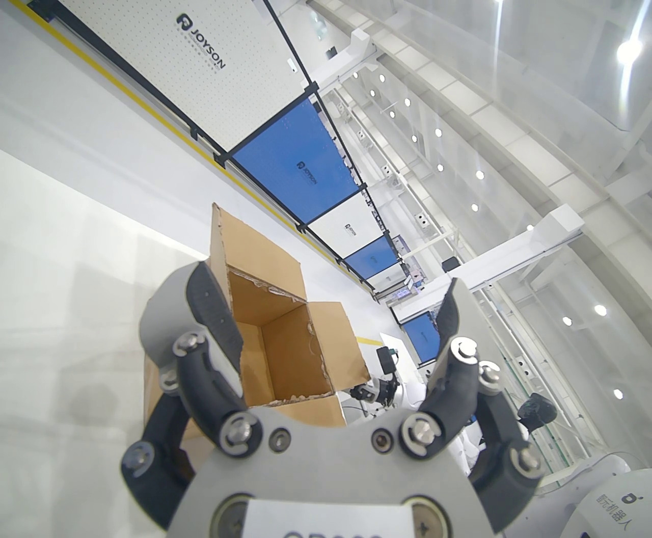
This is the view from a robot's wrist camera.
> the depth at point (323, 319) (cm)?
about 64.0 centimeters
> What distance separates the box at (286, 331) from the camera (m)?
about 0.632 meters
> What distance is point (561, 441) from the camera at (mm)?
about 5134 millimeters
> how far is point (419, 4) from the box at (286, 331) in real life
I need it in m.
about 7.520 meters
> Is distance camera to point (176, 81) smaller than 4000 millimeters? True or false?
true
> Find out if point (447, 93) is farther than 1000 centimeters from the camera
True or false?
false
